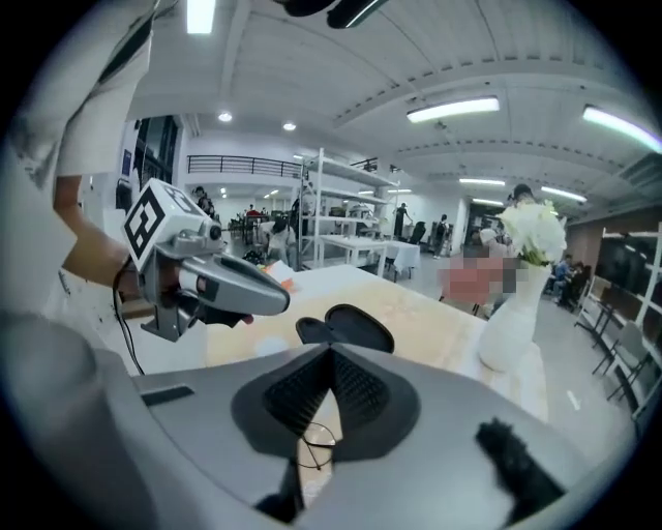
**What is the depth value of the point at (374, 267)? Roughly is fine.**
Approx. 335 cm.

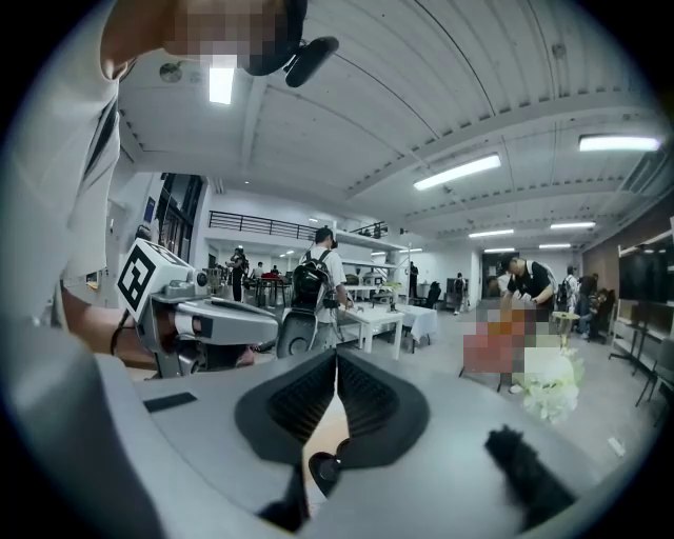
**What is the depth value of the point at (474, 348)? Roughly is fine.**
Approx. 133 cm.

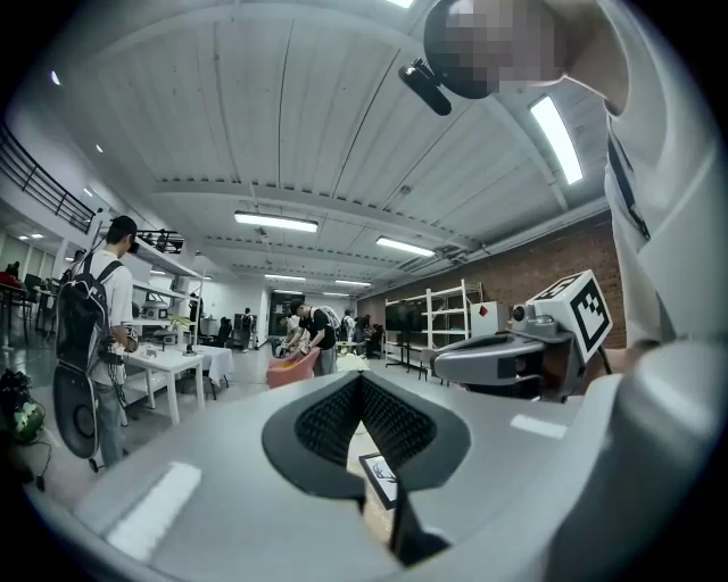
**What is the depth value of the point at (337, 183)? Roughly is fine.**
Approx. 206 cm.

